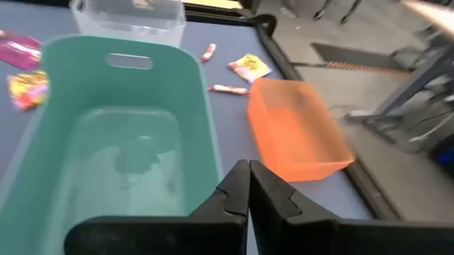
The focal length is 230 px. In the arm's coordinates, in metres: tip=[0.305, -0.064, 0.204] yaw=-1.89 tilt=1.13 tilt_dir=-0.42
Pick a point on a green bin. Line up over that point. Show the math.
Green bin: pixel (117, 158)
Spot straight below the gripper: below the image
Error right in the image ≈ -0.124 m
Error up in the image ≈ 0.126 m
Image right, in the arm's axes = (cos(yaw), sin(yaw)) = (cos(-1.89), sin(-1.89)) = (-0.314, -0.949)
Image up, in the arm's axes = (-sin(yaw), cos(yaw)) = (0.949, -0.314)
Move = error right × image right + error up × image up = -0.124 × (-0.314, -0.949) + 0.126 × (0.949, -0.314) = (0.159, 0.078) m
New position = tip + move = (0.305, -0.064) + (0.159, 0.078) = (0.464, 0.014) m
Distance to move = √(0.159² + 0.078²) = 0.177 m
Already lined up (within 0.02 m)? 0.177 ≥ 0.02, so no
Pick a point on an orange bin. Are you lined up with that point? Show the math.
Orange bin: pixel (303, 147)
Spot straight below the gripper: below the image
Error right in the image ≈ 0.176 m
Error up in the image ≈ 0.204 m
Image right, in the arm's axes = (cos(yaw), sin(yaw)) = (cos(-1.89), sin(-1.89)) = (-0.314, -0.949)
Image up, in the arm's axes = (-sin(yaw), cos(yaw)) = (0.949, -0.314)
Move = error right × image right + error up × image up = 0.176 × (-0.314, -0.949) + 0.204 × (0.949, -0.314) = (0.138, -0.231) m
New position = tip + move = (0.305, -0.064) + (0.138, -0.231) = (0.443, -0.295) m
Distance to move = √(0.138² + (-0.231)²) = 0.269 m
Lined up (within 0.02 m)? 0.269 ≥ 0.02, so no
